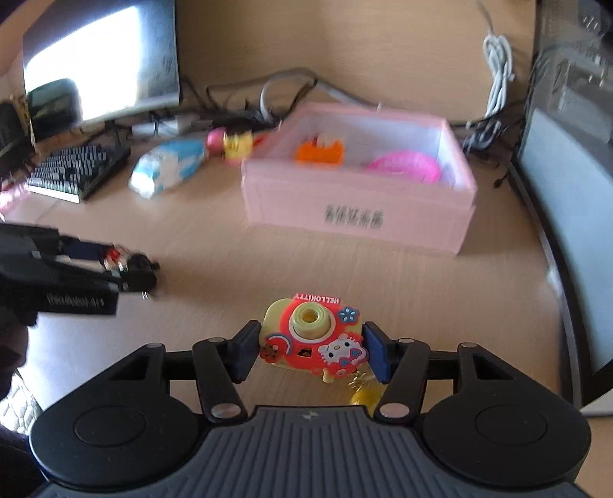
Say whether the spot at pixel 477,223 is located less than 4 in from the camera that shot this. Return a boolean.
false

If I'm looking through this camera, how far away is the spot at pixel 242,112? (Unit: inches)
17.2 in

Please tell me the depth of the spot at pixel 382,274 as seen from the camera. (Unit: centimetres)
22.5 cm

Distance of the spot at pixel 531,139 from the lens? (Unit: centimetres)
26.4 cm

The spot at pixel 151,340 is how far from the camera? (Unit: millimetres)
189 mm

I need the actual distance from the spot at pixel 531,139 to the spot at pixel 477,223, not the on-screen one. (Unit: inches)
6.3 in

